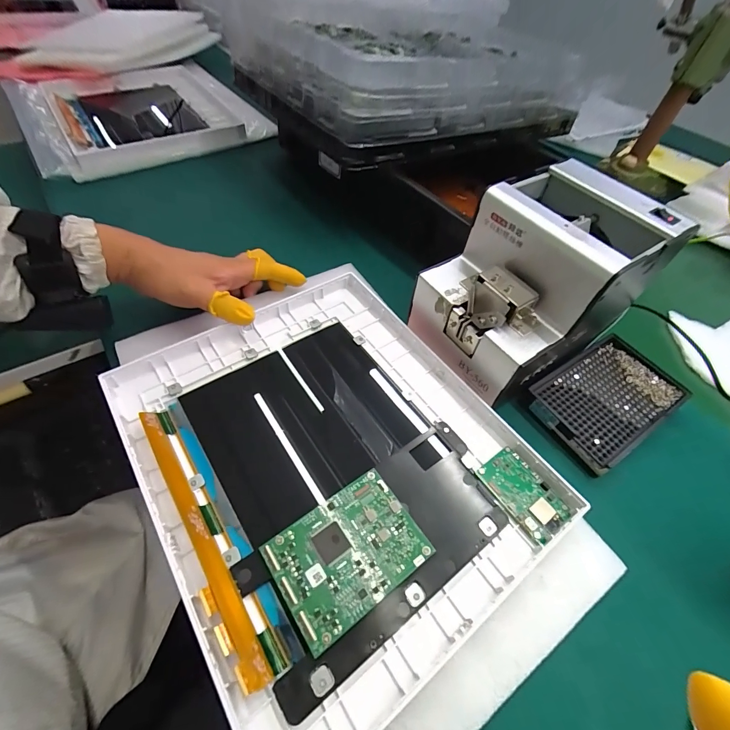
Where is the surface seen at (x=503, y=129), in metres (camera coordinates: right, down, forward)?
(0.190, -0.322, 0.493)

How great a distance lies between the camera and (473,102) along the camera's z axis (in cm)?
43.4

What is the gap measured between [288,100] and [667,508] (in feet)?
1.92

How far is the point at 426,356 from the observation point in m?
0.34

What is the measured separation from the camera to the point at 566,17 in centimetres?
97.8

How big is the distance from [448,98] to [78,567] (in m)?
0.64

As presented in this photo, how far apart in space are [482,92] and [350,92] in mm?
180

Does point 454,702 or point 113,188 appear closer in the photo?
point 454,702

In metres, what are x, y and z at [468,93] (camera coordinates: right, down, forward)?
(0.120, -0.315, 0.418)

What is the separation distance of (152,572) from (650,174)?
907 mm

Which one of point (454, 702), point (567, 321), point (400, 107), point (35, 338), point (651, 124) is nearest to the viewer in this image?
point (454, 702)

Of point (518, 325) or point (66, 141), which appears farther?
point (66, 141)

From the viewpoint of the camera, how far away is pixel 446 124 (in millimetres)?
436

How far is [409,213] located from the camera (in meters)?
0.50

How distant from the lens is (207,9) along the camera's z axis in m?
0.82

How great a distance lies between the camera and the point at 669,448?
0.34 m

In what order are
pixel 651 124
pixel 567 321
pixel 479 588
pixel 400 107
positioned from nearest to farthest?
pixel 479 588, pixel 567 321, pixel 400 107, pixel 651 124

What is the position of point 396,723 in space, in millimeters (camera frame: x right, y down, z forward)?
(18, 201, 202)

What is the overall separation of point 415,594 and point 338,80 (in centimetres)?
44.3

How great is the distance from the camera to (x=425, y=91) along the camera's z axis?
1.265 feet

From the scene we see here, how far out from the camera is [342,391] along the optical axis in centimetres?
116.8

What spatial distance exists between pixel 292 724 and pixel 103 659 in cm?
27.0

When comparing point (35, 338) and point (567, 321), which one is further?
point (35, 338)
